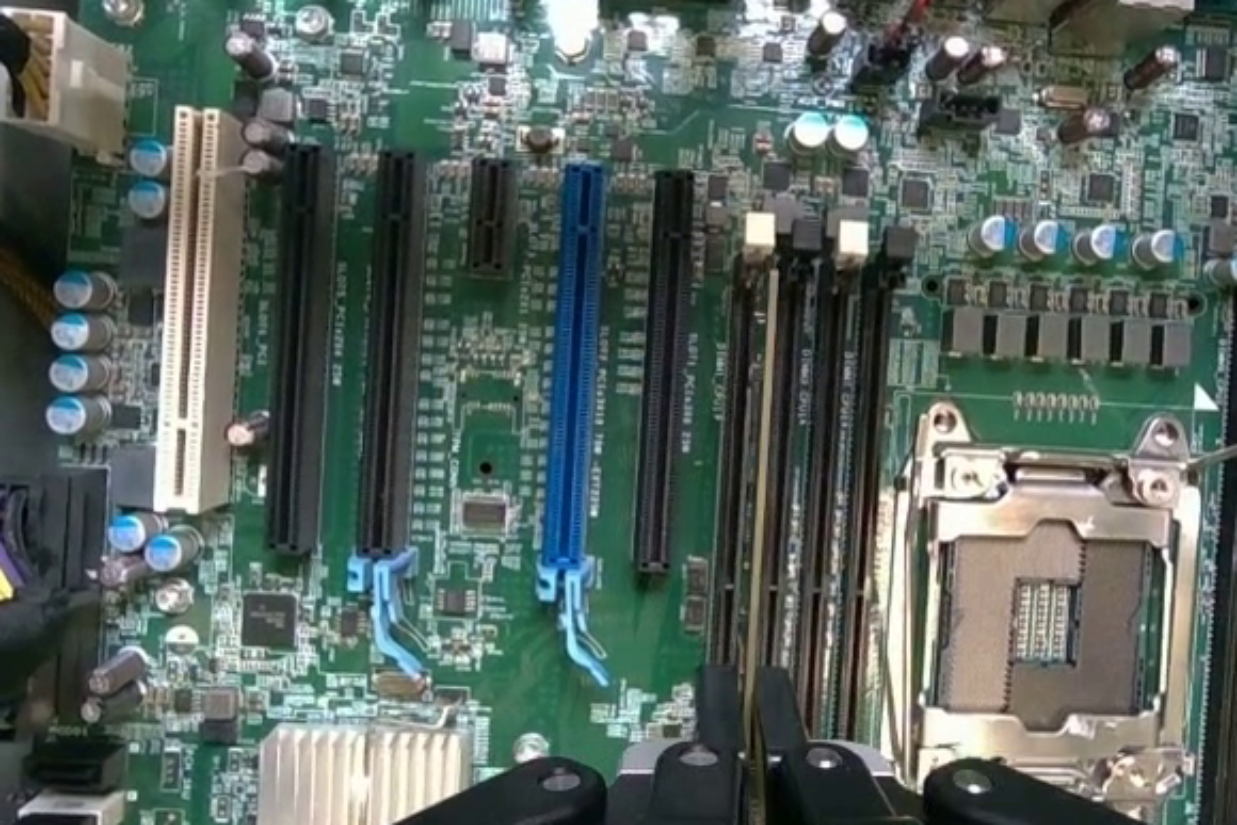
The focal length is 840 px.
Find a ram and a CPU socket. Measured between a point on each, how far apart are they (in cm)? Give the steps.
Ram: at (753, 493), depth ≈ 19.8 cm
CPU socket: at (1050, 612), depth ≈ 20.3 cm
Difference across the image ≈ 7.9 cm
Depth difference = 20.3 - 19.8 = 0.5 cm
Total distance = √(difference across the image² + depth difference²) = √(7.9² + 0.5²) = 7.9 cm
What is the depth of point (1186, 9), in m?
0.175
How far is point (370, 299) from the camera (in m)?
0.192
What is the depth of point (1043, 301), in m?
0.203
